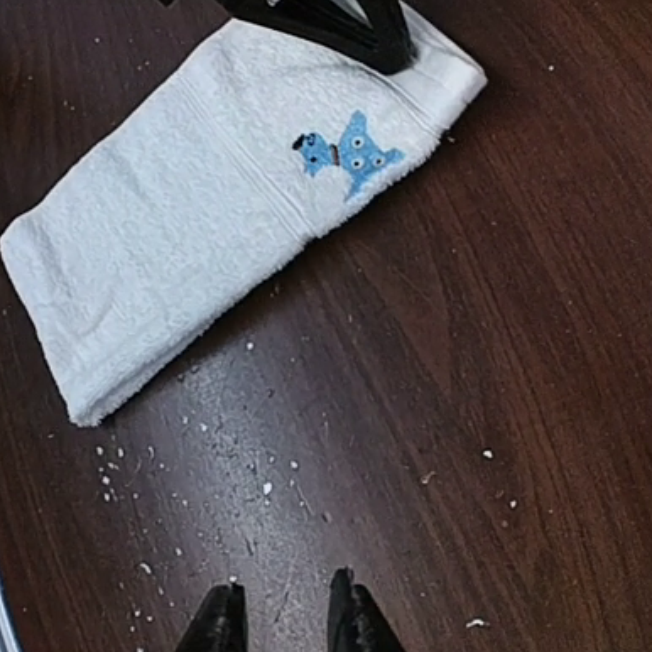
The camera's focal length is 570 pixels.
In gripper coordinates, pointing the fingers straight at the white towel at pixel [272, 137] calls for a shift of 1 cm to the left and 5 cm up.
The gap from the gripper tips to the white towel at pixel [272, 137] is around 21 cm.
